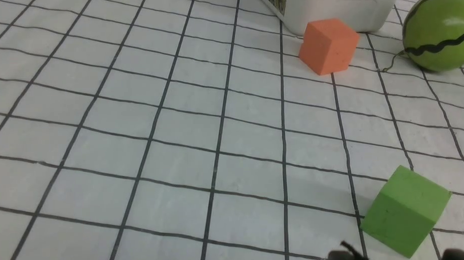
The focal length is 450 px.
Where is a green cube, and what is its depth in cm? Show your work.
Location: (405, 211)
Opposite edges: (385, 244), (425, 178)
Span in pixels = √((425 − 385)² + (244 − 178)²) = 77 px
True span ≈ 4.7 cm
Distance = focal length × true span / span in pixels = 450 × 4.7 / 77 = 27.5 cm
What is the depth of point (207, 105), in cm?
35.1
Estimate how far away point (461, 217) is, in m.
0.308
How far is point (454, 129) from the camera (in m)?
0.384
